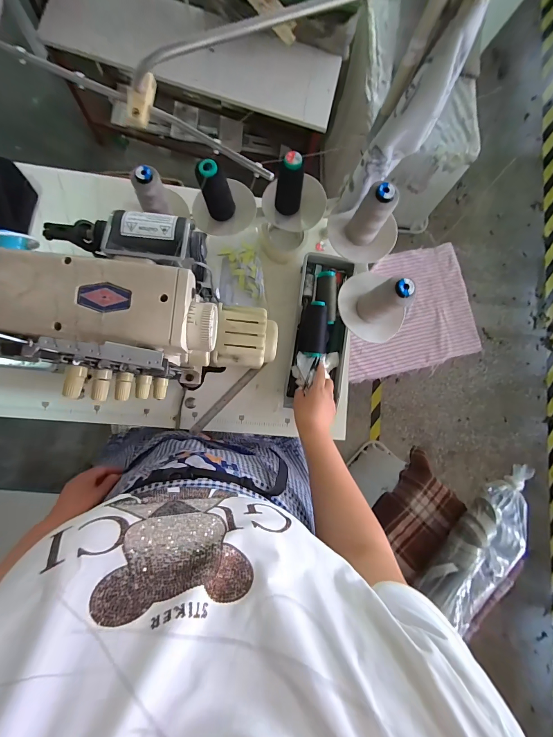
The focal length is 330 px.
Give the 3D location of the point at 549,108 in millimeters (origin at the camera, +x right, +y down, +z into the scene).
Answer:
(1418, -1350, 1692)

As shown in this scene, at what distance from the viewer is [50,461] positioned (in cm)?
139.9

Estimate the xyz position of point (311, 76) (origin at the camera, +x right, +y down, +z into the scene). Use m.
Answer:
(0.123, -1.015, 1.133)

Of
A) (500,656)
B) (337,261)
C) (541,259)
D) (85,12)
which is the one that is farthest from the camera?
(541,259)

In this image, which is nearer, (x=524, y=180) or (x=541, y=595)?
(x=541, y=595)

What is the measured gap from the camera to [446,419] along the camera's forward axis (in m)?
1.501

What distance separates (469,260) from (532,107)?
0.882 m

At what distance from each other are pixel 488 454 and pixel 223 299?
1483 mm

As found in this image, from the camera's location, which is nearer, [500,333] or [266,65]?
[266,65]

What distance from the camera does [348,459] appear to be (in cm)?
144.6

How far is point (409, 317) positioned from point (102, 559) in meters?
1.133

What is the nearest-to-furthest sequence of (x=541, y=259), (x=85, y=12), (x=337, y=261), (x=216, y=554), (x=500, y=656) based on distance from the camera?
1. (x=216, y=554)
2. (x=337, y=261)
3. (x=85, y=12)
4. (x=500, y=656)
5. (x=541, y=259)

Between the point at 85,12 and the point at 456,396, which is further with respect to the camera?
the point at 456,396

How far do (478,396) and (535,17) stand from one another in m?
1.904

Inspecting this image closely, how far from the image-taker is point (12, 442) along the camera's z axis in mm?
1314

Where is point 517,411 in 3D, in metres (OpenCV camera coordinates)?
(1.183, 0.212, 1.599)

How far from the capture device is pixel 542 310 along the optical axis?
1.612 metres

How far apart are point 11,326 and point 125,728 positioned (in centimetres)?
37.2

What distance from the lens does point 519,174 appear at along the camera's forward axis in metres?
1.669

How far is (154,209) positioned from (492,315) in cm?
160.6

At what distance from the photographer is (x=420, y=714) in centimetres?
18.9

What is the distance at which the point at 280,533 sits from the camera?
0.927 ft

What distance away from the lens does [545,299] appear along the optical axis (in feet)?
5.295
